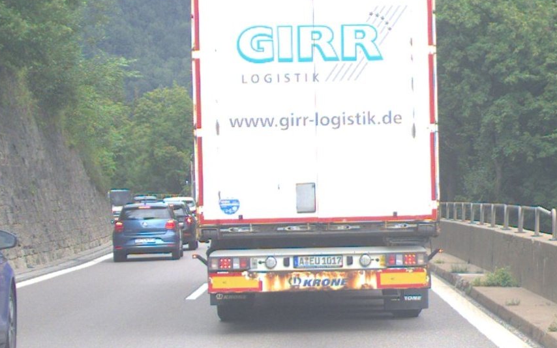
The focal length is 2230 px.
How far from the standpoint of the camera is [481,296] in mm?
30483

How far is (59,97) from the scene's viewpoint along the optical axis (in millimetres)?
61864

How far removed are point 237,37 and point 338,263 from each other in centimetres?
255

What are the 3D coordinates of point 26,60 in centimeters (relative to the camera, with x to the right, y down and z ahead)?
(-634, -284, 5660)

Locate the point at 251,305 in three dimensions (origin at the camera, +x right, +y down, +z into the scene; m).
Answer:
(-0.30, 1.46, 25.06)

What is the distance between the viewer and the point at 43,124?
5785 cm

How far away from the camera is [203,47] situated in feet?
73.1

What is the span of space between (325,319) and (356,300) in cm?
153

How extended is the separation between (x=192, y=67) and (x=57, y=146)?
37577 millimetres

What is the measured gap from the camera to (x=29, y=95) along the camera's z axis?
54450mm

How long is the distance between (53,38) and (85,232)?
11.1m

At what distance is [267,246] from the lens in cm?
2378

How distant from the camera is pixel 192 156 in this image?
22549 mm

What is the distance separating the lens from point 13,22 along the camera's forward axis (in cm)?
4998

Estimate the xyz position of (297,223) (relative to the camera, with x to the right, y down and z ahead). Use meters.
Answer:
(0.19, 0.50, 22.58)

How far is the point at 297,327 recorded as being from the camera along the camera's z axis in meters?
24.9

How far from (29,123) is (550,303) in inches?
1171
